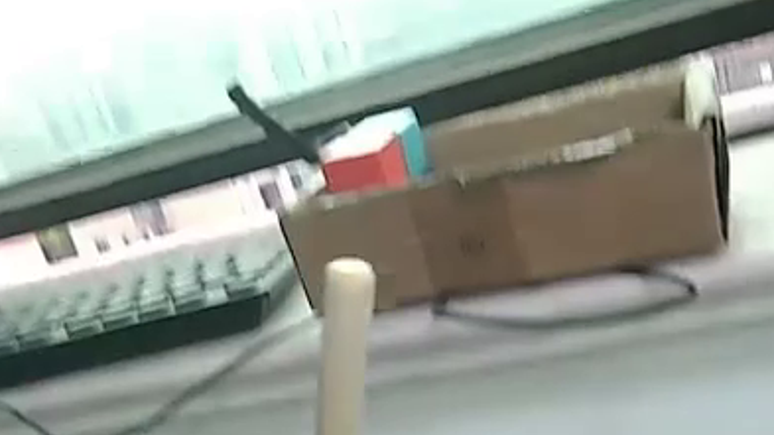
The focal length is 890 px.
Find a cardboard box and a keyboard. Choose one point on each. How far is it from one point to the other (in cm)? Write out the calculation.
Cardboard box: pixel (581, 182), depth ≈ 33.1 cm
Keyboard: pixel (199, 294), depth ≈ 41.9 cm
Difference in the image plane ≈ 16.6 cm
Depth difference = 41.9 - 33.1 = 8.8 cm
Total distance = sqrt(difference in the image plane^2 + depth difference^2) = sqrt(16.6^2 + 8.8^2) = 18.8 cm
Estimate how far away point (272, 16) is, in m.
0.699
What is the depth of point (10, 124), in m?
0.804
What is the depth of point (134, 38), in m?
0.730
